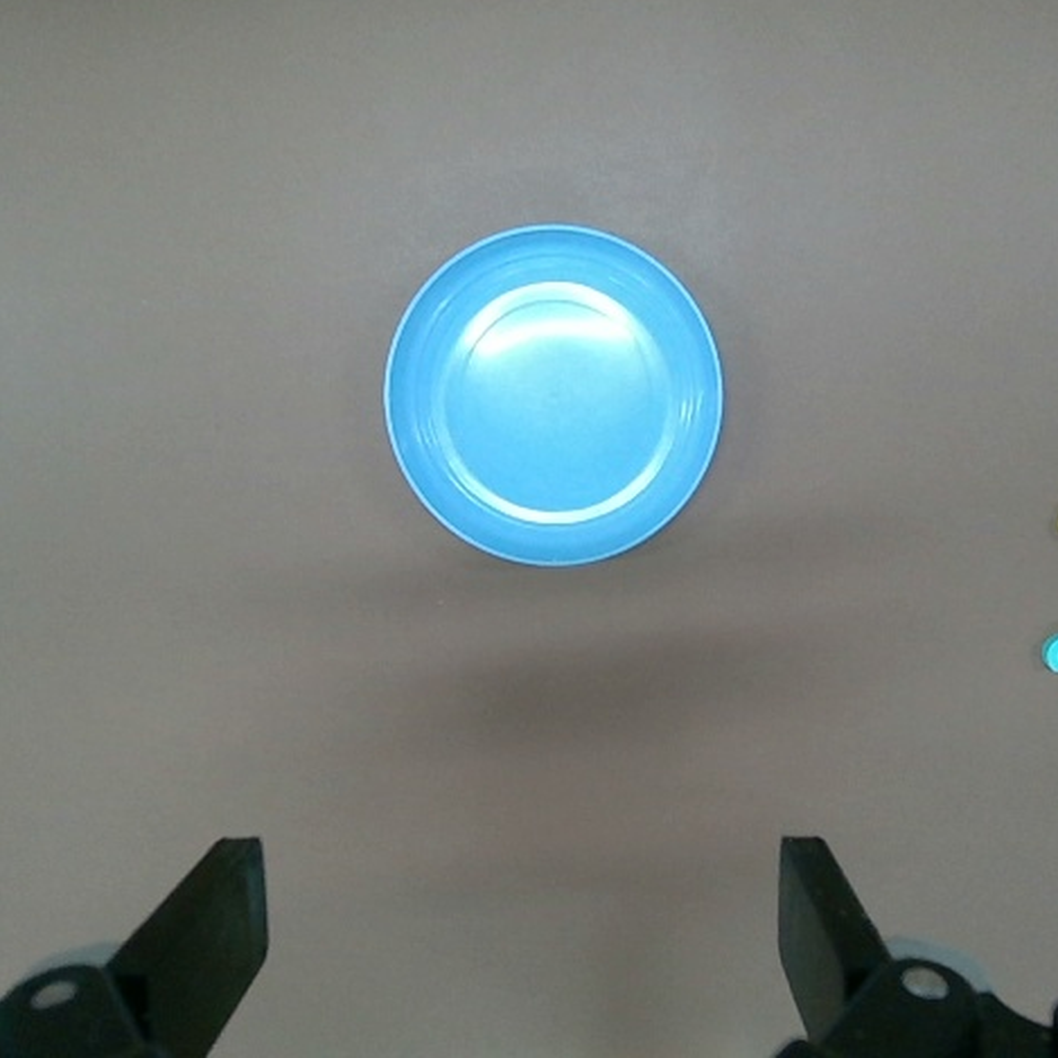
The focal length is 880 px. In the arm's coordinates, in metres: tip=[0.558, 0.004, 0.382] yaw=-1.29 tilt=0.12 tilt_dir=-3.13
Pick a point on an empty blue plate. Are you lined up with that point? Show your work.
Empty blue plate: pixel (553, 398)
Where the gripper would land: (582, 502)
Gap right in the image ≈ -0.016 m
Gap up in the image ≈ 0.064 m
Image right, in the arm's axes = (cos(yaw), sin(yaw)) = (cos(-1.29), sin(-1.29)) = (0.277, -0.961)
Image up, in the arm's axes = (-sin(yaw), cos(yaw)) = (0.961, 0.277)
Move = gap right * image right + gap up * image up = -0.016 * (0.277, -0.961) + 0.064 * (0.961, 0.277) = (0.057, 0.033) m
Target = tip + move = (0.558, 0.004) + (0.057, 0.033) = (0.615, 0.037) m
Distance to move = sqrt(0.057^2 + 0.033^2) = 0.066 m
Lined up (within 0.02 m)? 0.066 >= 0.02, so no
